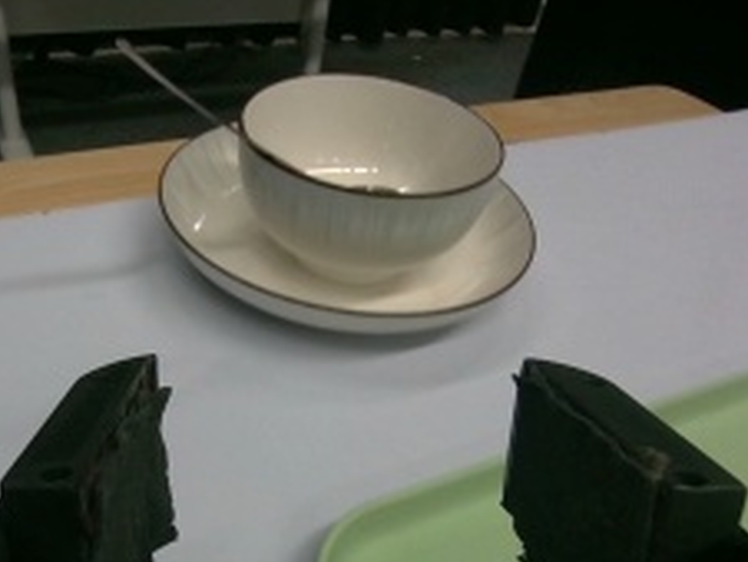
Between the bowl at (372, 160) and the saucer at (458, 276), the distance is seven centimetres.
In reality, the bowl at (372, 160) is ten centimetres wide.
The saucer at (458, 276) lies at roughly thirty-four centimetres from the camera.
